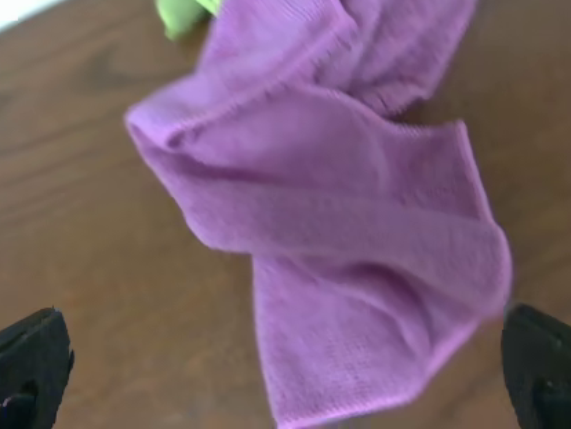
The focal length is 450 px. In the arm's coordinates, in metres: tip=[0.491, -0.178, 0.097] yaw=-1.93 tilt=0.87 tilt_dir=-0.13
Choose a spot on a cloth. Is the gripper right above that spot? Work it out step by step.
Cloth: pixel (379, 24)
Where the gripper would land: (338, 357)
Offset right in the picture ≈ 0.028 m
Offset up in the picture ≈ 0.144 m
Picture right, in the arm's axes = (cos(yaw), sin(yaw)) = (cos(-1.93), sin(-1.93)) = (-0.352, -0.936)
Picture up, in the arm's axes = (-sin(yaw), cos(yaw)) = (0.936, -0.352)
Move = offset right × picture right + offset up × picture up = 0.028 × (-0.352, -0.936) + 0.144 × (0.936, -0.352) = (0.125, -0.077) m
Target = tip + move = (0.491, -0.178) + (0.125, -0.077) = (0.616, -0.255) m
Distance to move = √(0.125² + (-0.077)²) = 0.147 m
Lined up (within 0.02 m)? 0.147 ≥ 0.02, so no
